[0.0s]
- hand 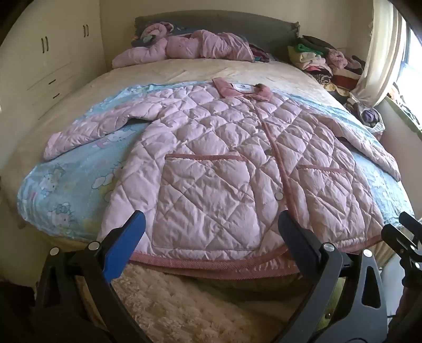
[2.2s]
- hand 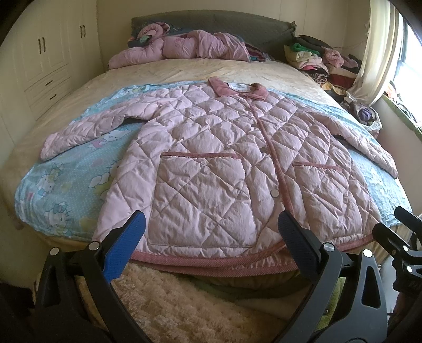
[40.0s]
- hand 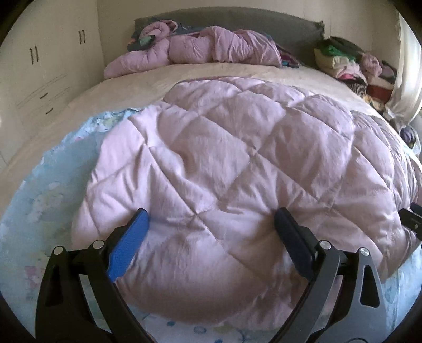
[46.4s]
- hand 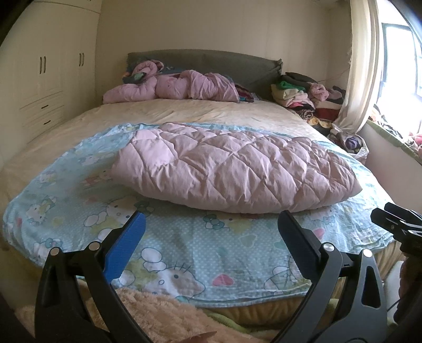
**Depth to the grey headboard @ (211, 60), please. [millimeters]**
1821 mm.

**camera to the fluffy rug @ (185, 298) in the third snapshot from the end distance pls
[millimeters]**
148 mm.

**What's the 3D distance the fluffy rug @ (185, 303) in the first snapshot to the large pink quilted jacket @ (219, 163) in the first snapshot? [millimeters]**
221 mm.

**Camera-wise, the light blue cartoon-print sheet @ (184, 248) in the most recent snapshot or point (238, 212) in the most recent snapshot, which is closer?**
The light blue cartoon-print sheet @ (184, 248) in the most recent snapshot.

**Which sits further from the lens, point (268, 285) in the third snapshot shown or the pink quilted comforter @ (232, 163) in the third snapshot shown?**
The pink quilted comforter @ (232, 163) in the third snapshot shown.

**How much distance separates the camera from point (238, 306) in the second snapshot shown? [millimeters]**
179 mm.

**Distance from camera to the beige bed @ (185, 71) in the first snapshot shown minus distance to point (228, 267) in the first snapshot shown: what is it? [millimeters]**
682 mm.

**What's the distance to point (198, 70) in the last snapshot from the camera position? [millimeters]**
1853 mm.

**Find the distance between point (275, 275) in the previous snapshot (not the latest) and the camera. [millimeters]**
77 mm.

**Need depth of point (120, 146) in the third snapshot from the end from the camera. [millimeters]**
351 mm.

